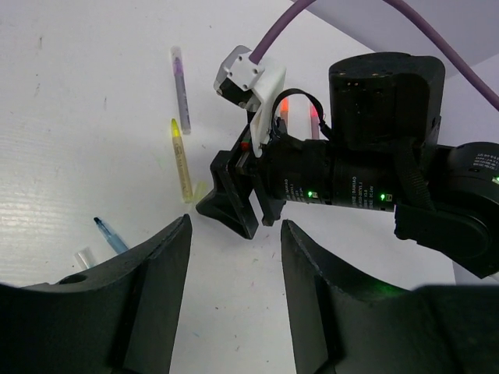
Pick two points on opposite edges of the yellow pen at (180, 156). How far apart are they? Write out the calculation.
Physical size ~ 10.7 cm
Edges: (173, 118), (189, 202)
Size in pixels = sqrt((189 - 173)**2 + (202 - 118)**2) = 86 px
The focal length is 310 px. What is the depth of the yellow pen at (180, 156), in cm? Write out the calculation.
Distance = focal length * physical size / size in pixels = 310 * 10.7 / 86 = 38.6 cm
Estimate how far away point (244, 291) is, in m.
0.386
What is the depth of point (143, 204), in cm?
34.3
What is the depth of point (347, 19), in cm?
62.3
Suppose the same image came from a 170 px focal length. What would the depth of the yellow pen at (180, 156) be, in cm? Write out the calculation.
Distance = focal length * physical size / size in pixels = 170 * 10.7 / 86 = 21.2 cm
